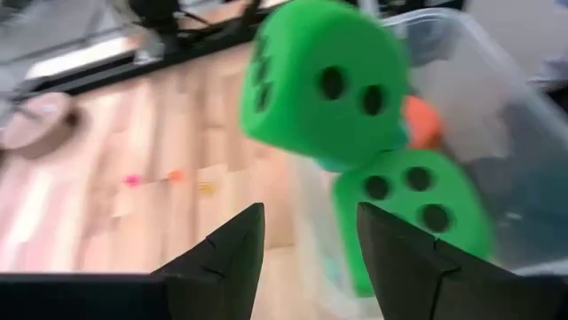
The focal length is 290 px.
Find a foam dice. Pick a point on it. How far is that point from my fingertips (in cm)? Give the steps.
Where the fingertips would meet: at (313, 213), depth ≈ 11.0 cm
Foam dice: at (326, 87), depth ≈ 13.8 cm
Ahead = object depth − fingertip depth = 13.8 − 11.0 = 2.8 cm
Right of the fingertips ≈ 0.9 cm
Down from the fingertips ≈ -5.5 cm
Total distance = √(ahead² + right² + down²) = √(2.8² + 0.9² + (-5.5)²) = 6.2 cm
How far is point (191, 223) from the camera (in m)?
0.378
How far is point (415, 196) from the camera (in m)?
0.165
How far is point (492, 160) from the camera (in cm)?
25.2
